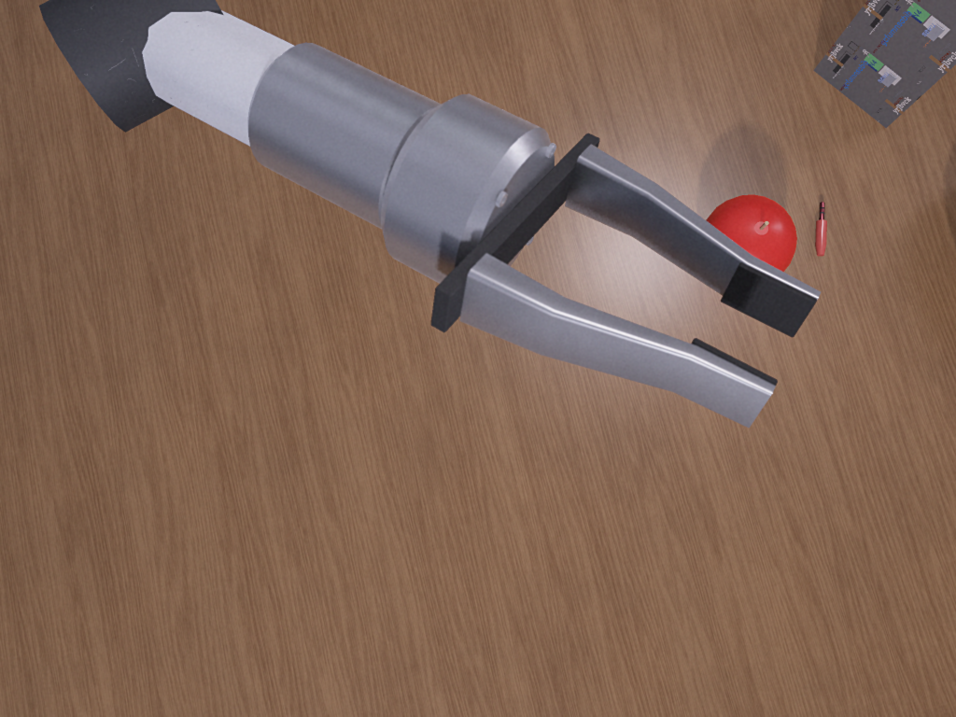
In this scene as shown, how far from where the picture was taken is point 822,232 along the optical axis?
0.57 metres

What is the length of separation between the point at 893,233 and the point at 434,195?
1.428 ft

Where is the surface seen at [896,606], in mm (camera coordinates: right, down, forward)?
(271, 161, 536)

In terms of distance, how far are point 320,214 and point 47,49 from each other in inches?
9.46

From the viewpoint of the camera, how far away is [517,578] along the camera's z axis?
1.778 feet

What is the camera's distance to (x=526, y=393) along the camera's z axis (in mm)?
561

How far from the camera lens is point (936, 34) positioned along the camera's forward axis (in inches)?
19.42

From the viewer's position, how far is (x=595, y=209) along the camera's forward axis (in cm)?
31.0

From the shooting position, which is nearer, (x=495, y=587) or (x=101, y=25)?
(x=101, y=25)

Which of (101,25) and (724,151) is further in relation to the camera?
(724,151)

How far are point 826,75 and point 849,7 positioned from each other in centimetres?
6.1

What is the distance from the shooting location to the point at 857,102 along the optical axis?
1.930 ft

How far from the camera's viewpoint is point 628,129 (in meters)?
0.59

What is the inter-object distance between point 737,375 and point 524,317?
6.6 cm

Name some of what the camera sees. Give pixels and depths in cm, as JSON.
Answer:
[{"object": "plug", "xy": [821, 231], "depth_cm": 57.0}]

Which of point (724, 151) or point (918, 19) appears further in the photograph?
point (724, 151)

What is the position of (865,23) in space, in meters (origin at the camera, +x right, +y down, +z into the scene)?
(0.247, -0.213, 0.527)

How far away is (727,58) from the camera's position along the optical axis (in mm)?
599
